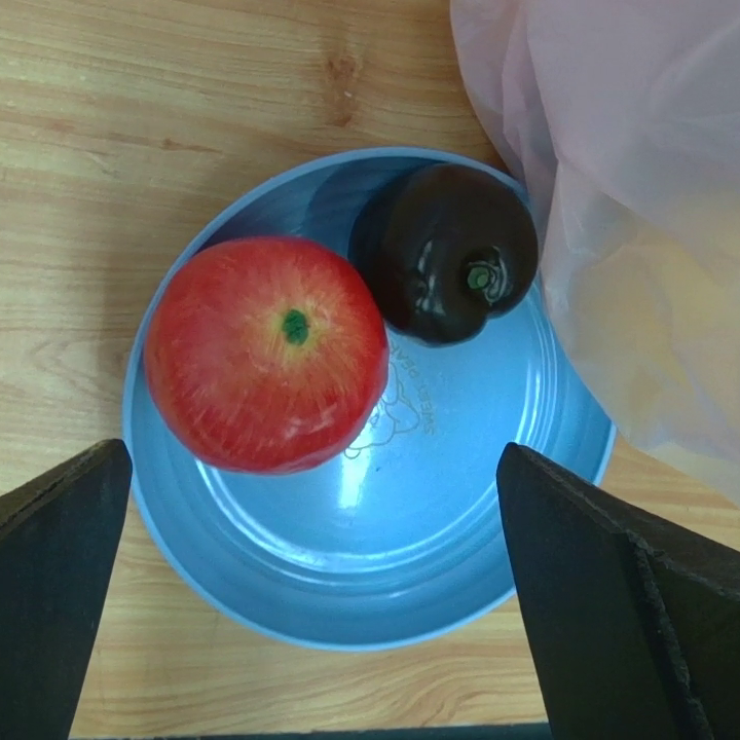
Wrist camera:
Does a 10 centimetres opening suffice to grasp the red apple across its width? yep
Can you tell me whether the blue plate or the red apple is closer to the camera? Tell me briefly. The red apple, by the look of it.
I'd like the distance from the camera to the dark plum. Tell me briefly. 21.2 centimetres from the camera.
